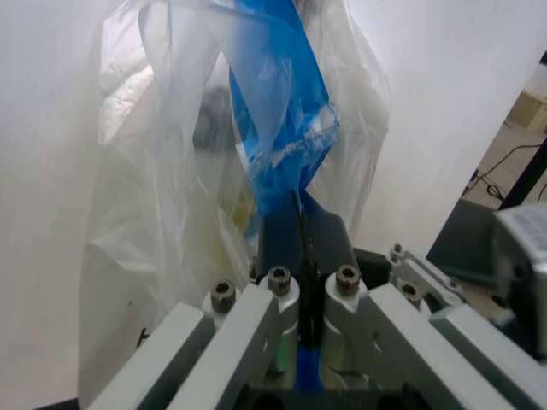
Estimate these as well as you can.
Given the garbage bag near (283, 112) and the spot at pixel (451, 247), return the one farther from the camera.
spot at pixel (451, 247)
Less than 6 cm between the lens and the spot at pixel (255, 147)? Write 1 for yes and 0 for no.
0
Tell me how far into the scene the spot at pixel (82, 82) sits, measured from the camera. (in cm) Number only.
24.8
